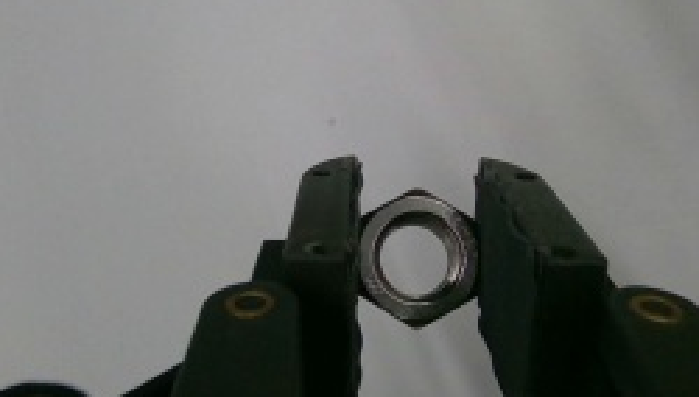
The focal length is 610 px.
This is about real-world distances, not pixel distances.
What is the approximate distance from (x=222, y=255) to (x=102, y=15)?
0.284 feet

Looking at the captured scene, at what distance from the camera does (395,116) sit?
0.17m

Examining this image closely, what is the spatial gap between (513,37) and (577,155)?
0.124 feet

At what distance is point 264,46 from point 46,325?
0.315 feet

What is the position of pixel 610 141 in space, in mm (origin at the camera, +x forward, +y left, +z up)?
(157, -68, 15)

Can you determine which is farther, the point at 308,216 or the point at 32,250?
the point at 32,250

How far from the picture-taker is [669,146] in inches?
6.11

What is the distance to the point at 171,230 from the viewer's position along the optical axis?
0.539ft

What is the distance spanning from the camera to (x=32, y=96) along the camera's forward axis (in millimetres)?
179

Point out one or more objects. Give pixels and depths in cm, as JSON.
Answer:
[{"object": "steel hex nut", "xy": [415, 258], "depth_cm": 15.2}]

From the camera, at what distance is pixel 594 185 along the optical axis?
6.10 inches

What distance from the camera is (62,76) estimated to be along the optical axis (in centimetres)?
18.0

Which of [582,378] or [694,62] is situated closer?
[582,378]

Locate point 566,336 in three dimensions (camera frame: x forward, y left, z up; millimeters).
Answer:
(73, -26, -16)

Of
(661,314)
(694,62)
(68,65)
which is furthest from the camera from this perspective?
(68,65)

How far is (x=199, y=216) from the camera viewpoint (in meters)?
0.16

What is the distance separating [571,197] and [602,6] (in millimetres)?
57

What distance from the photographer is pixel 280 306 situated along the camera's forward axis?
7.0cm
